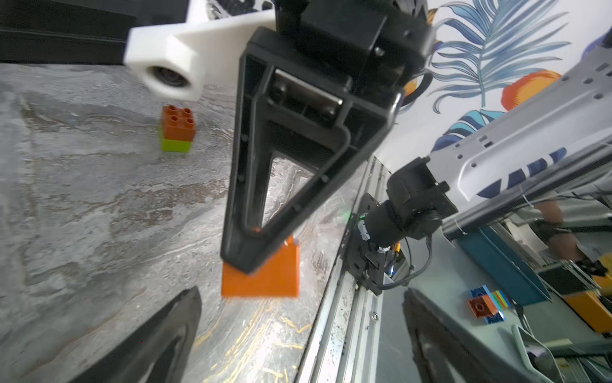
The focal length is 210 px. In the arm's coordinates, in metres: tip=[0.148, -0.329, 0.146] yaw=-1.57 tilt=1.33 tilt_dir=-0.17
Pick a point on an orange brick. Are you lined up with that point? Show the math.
Orange brick: pixel (177, 118)
Where the gripper would land if lowered straight down: (207, 356)
Error right in the picture ≈ -0.107 m
Error up in the picture ≈ 0.186 m
Picture right, in the arm's axes = (cos(yaw), sin(yaw)) = (cos(-1.57), sin(-1.57)) = (0.001, -1.000)
Picture up, in the arm's axes = (-sin(yaw), cos(yaw)) = (1.000, 0.001)
Move = error right × picture right + error up × picture up = -0.107 × (0.001, -1.000) + 0.186 × (1.000, 0.001) = (0.186, 0.107) m
Goal = tip + move = (0.148, -0.329) + (0.186, 0.107) = (0.334, -0.222) m
Length of the move = √(0.186² + 0.107²) = 0.215 m
Lined up (within 0.02 m)? 0.215 ≥ 0.02, so no
